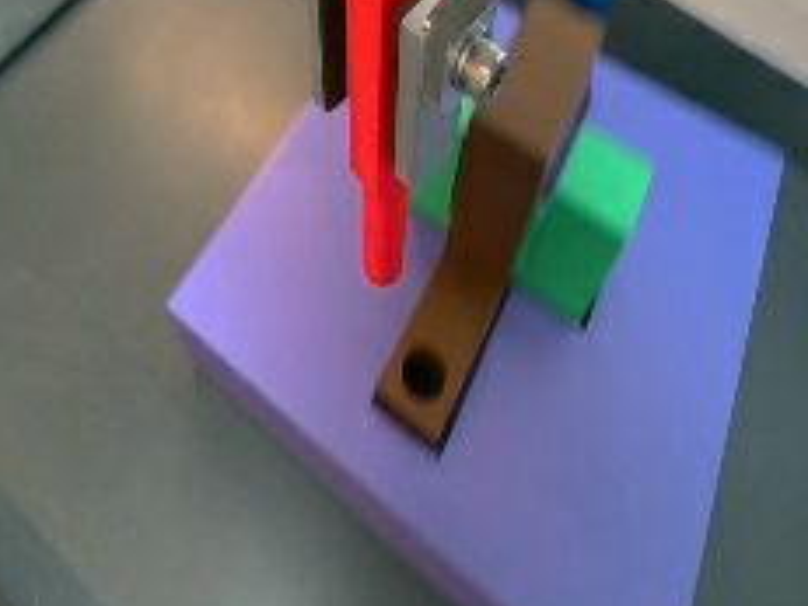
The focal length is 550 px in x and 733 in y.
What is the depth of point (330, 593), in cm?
25.0
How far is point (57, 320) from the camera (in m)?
0.306
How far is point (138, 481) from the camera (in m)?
0.270
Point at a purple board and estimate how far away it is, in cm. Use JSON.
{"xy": [568, 506], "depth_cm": 21.4}
